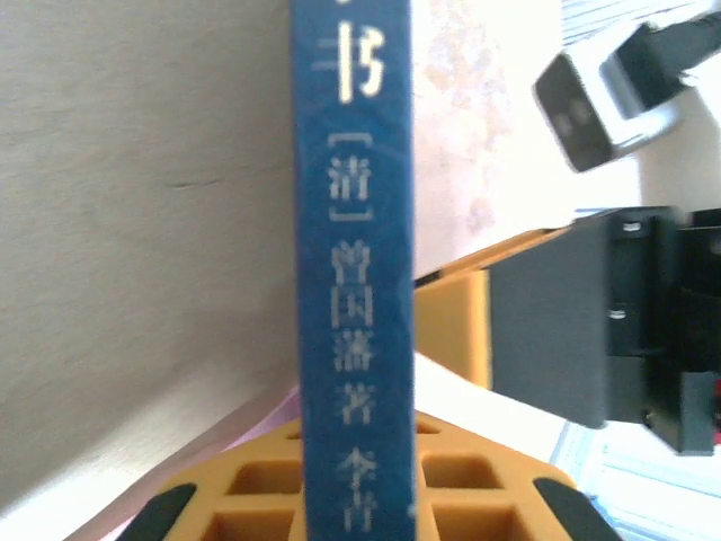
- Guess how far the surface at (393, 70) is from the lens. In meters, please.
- 0.05 meters
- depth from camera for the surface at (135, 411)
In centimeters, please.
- 10 centimeters
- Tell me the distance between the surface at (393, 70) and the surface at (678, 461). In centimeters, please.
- 66 centimeters
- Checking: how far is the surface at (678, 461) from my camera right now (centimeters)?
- 52 centimeters
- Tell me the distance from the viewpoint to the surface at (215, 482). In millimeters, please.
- 64 millimeters
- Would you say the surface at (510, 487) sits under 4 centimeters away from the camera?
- No
